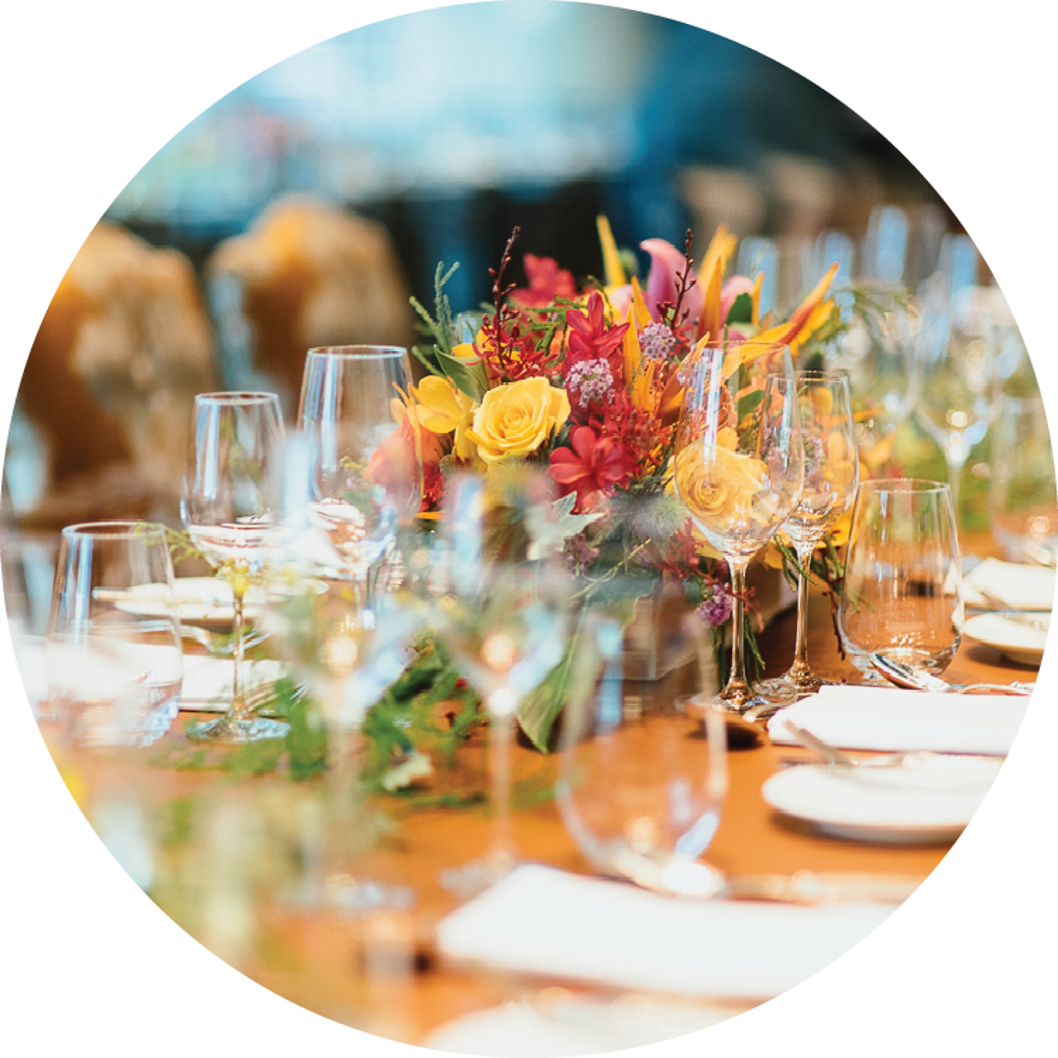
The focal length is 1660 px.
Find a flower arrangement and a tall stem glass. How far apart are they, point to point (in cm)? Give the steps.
Flower arrangement: pixel (600, 404), depth ≈ 92.1 cm
Tall stem glass: pixel (738, 466), depth ≈ 89.5 cm
Gap in the image plane ≈ 8.1 cm
Depth gap = 92.1 - 89.5 = 2.6 cm
Total distance = sqrt(gap in the image plane^2 + depth gap^2) = sqrt(8.1^2 + 2.6^2) = 8.5 cm
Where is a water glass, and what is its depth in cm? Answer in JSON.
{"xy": [643, 756], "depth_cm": 82.6}
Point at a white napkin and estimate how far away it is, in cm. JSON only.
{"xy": [649, 937], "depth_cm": 78.2}
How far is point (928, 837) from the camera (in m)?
0.822
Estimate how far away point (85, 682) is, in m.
0.856
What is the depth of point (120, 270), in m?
1.225
